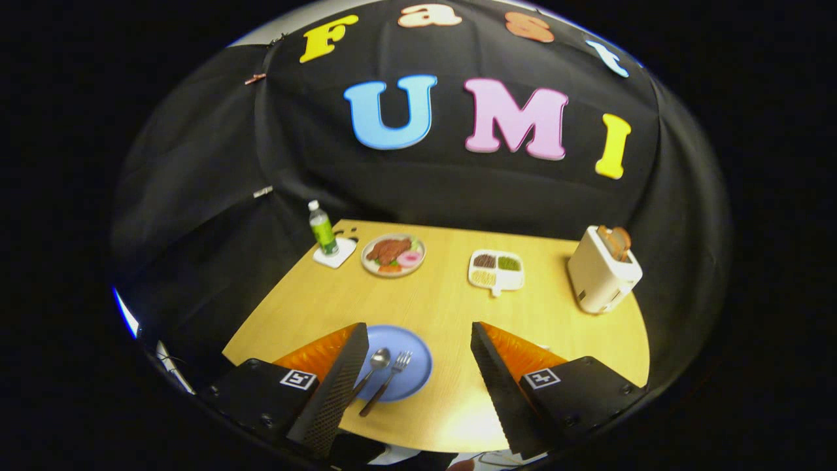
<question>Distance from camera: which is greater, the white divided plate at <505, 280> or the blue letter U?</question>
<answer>blue letter U</answer>
